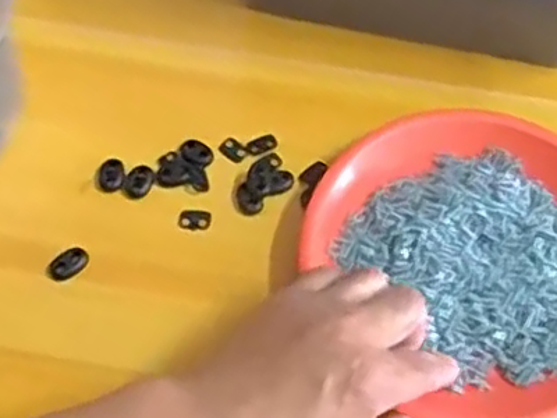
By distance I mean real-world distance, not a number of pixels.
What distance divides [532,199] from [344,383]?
185 mm

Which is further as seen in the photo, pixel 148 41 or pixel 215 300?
pixel 148 41

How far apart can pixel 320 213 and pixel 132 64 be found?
0.170 meters

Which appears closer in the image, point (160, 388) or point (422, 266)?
point (160, 388)

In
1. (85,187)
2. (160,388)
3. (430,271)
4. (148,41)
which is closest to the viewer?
(160,388)

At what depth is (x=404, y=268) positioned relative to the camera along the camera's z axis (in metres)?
0.460

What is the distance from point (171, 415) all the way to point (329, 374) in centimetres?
7.0

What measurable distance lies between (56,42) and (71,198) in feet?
0.357

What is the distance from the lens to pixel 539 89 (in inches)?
22.72

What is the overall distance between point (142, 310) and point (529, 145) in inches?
9.89

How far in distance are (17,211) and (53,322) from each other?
0.073m

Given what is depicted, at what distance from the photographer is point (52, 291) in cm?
49.2

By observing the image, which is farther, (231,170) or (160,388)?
(231,170)

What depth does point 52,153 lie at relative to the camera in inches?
20.69

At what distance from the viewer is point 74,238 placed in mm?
505

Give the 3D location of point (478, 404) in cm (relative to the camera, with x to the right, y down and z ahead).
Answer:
(10.7, 10.5, 43.8)

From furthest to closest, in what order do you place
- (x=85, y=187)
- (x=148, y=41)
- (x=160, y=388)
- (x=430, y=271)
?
1. (x=148, y=41)
2. (x=85, y=187)
3. (x=430, y=271)
4. (x=160, y=388)

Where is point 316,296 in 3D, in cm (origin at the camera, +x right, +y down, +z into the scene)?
(1.9, 4.2, 40.3)

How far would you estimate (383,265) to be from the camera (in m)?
0.465

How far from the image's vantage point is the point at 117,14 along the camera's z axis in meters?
0.577

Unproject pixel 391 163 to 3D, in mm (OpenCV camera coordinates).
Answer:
(70, -28, 500)

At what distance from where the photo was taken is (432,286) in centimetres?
45.7

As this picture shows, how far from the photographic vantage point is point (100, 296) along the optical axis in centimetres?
49.3
